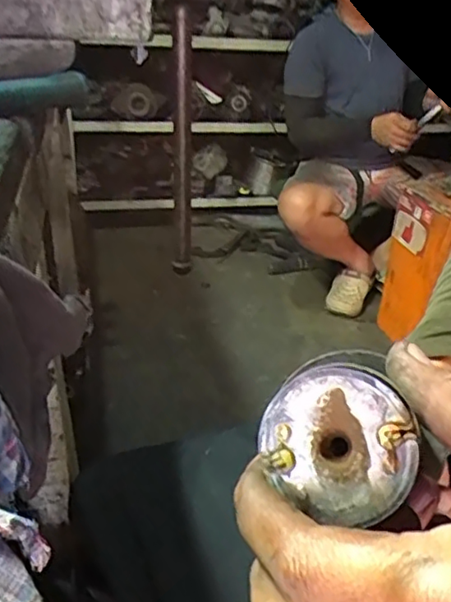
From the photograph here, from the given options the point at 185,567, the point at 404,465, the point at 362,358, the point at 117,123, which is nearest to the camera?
the point at 404,465

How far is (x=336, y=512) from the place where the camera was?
0.182 m

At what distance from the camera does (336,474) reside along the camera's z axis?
183mm

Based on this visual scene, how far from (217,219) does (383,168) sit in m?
0.908

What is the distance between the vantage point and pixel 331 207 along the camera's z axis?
77.61 inches

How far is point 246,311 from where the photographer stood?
2.136m

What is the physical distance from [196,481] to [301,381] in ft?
1.072

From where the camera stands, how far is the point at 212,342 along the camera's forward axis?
1954 mm

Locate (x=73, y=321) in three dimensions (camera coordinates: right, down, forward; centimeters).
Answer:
(-8.0, 1.1, 32.3)

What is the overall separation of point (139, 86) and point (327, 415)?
8.570ft

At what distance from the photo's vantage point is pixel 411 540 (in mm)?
137

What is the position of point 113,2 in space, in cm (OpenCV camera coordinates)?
(-11.1, -29.7, 61.7)

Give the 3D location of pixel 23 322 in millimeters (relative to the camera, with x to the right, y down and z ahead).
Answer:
(-97, 11, 294)

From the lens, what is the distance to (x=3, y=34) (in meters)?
0.616

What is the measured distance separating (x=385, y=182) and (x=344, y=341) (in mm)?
565

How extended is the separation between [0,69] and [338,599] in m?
0.621

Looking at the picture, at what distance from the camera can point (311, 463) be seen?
0.610 feet

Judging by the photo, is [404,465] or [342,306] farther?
[342,306]

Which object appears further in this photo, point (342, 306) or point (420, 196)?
point (342, 306)

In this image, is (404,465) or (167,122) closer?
(404,465)

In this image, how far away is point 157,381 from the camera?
5.660 ft

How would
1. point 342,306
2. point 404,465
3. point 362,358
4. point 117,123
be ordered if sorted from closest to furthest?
point 404,465, point 362,358, point 342,306, point 117,123

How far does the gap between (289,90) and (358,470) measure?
1970mm
